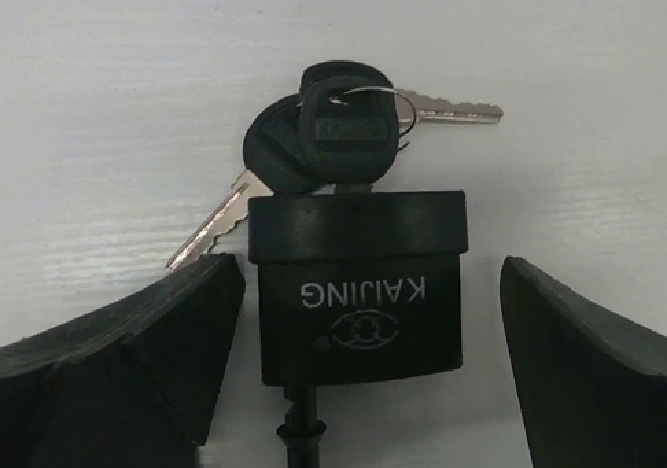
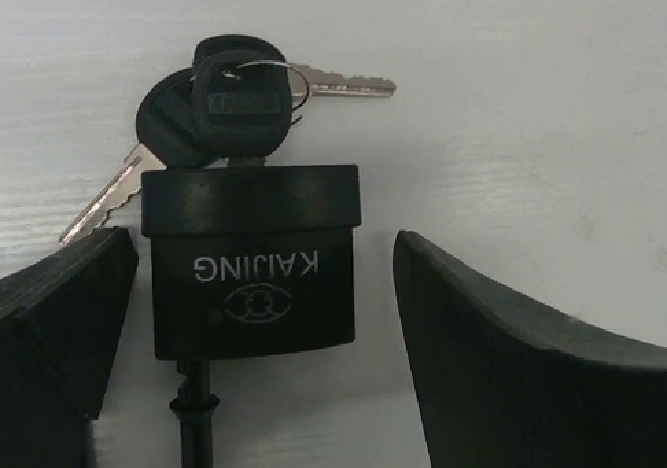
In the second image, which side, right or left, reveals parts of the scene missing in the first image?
right
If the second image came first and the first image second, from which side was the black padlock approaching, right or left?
left
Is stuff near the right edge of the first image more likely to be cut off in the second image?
no
